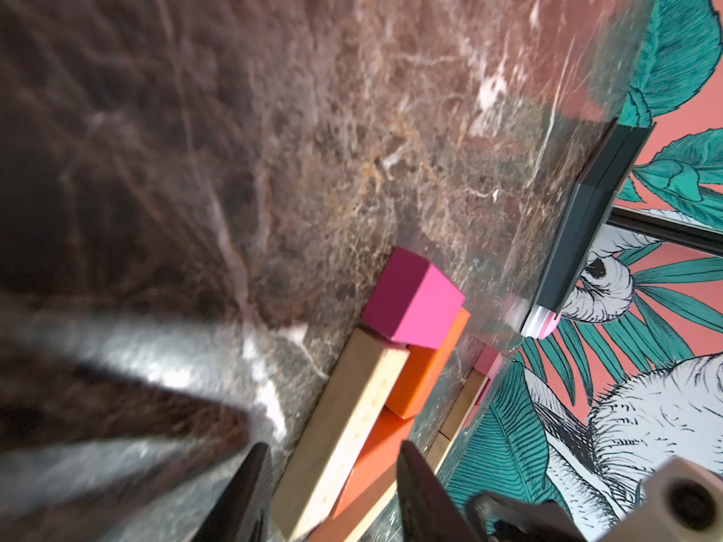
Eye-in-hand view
How far in front of the tool tip does the pink block seen at column 490, row 360 sit along the gripper's axis, ignoring sideways offset? In inches, please.
Answer: Around 8.1 inches
how much to nudge the hand left or right for the pink block seen at column 490, row 360
In inches, please.
Answer: 6.7 inches right
